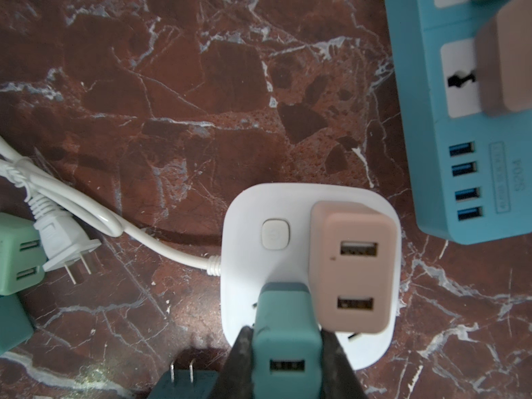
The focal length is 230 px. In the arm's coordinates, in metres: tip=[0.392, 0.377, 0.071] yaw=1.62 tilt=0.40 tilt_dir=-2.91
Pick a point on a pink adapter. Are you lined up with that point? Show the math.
Pink adapter: pixel (354, 269)
Going straight down, the gripper lands at: (280, 337)
Offset right in the image ≈ 0.027 m
Offset up in the image ≈ 0.032 m
Image right, in the arm's axes = (cos(yaw), sin(yaw)) = (cos(1.62), sin(1.62)) = (-0.049, 0.999)
Image up, in the arm's axes = (-sin(yaw), cos(yaw)) = (-0.999, -0.049)
Move = offset right * image right + offset up * image up = 0.027 * (-0.049, 0.999) + 0.032 * (-0.999, -0.049) = (-0.033, 0.025) m
New position = tip + move = (0.392, 0.377) + (-0.033, 0.025) = (0.359, 0.402) m
Length of the move = sqrt((-0.033)^2 + 0.025^2) = 0.041 m
Lined up (within 0.02 m)? 0.041 >= 0.02, so no
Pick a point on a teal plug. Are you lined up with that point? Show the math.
Teal plug: pixel (285, 339)
Going straight down, the gripper lands at: (280, 337)
Offset right in the image ≈ 0.004 m
Offset up in the image ≈ 0.011 m
Image right, in the arm's axes = (cos(yaw), sin(yaw)) = (cos(1.62), sin(1.62)) = (-0.049, 0.999)
Image up, in the arm's axes = (-sin(yaw), cos(yaw)) = (-0.999, -0.049)
Move = offset right * image right + offset up * image up = 0.004 * (-0.049, 0.999) + 0.011 * (-0.999, -0.049) = (-0.011, 0.003) m
New position = tip + move = (0.392, 0.377) + (-0.011, 0.003) = (0.381, 0.380) m
Length of the move = sqrt((-0.011)^2 + 0.003^2) = 0.011 m
Lined up (within 0.02 m)? 0.011 < 0.02, so yes
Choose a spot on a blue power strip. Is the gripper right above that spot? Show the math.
Blue power strip: pixel (478, 159)
Going straight down, the gripper lands at: (280, 337)
Offset right in the image ≈ 0.099 m
Offset up in the image ≈ 0.070 m
Image right, in the arm's axes = (cos(yaw), sin(yaw)) = (cos(1.62), sin(1.62)) = (-0.049, 0.999)
Image up, in the arm's axes = (-sin(yaw), cos(yaw)) = (-0.999, -0.049)
Move = offset right * image right + offset up * image up = 0.099 * (-0.049, 0.999) + 0.070 * (-0.999, -0.049) = (-0.075, 0.095) m
New position = tip + move = (0.392, 0.377) + (-0.075, 0.095) = (0.317, 0.472) m
Length of the move = sqrt((-0.075)^2 + 0.095^2) = 0.121 m
Lined up (within 0.02 m)? 0.121 >= 0.02, so no
